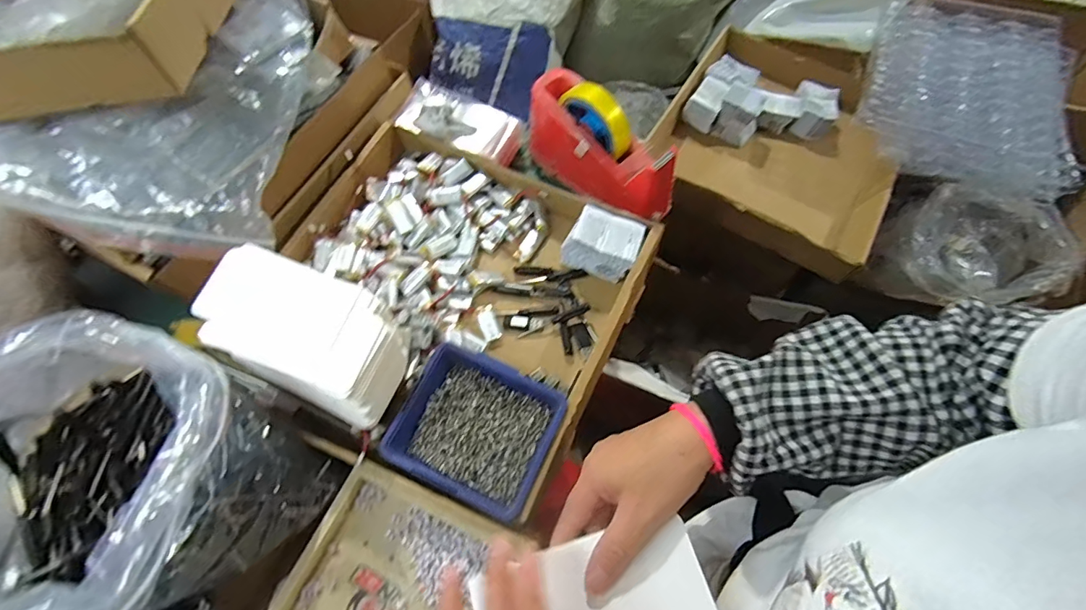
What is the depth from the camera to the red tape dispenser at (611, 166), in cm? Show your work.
Edge pixels: (530, 97), (672, 199)
True size across the view ≈ 20.7 cm
Apparent size = sqrt((672 - 530)^2 + (199 - 97)^2) = 175 px
Focal length ≈ 490 px
Distance = focal length * true size / apparent size = 490 * 20.7 / 175 = 58.0 cm
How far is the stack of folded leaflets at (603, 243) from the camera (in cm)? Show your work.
Edge pixels: (567, 234), (636, 260)
True size across the view ≈ 8.5 cm
Apparent size = sqrt((636 - 567)^2 + (260 - 234)^2) = 74 px
Distance = focal length * true size / apparent size = 490 * 8.5 / 74 = 56.3 cm
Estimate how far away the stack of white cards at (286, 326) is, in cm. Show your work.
Edge pixels: (209, 278), (401, 383)
True size across the view ≈ 20.6 cm
Apparent size = sqrt((401 - 209)^2 + (383 - 278)^2) = 219 px
Distance = focal length * true size / apparent size = 490 * 20.6 / 219 = 46.1 cm
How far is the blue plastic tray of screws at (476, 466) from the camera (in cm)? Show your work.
Edge pixels: (407, 398), (543, 466)
True size across the view ≈ 14.9 cm
Apparent size = sqrt((543 - 407)^2 + (466 - 398)^2) = 152 px
Distance = focal length * true size / apparent size = 490 * 14.9 / 152 = 48.0 cm
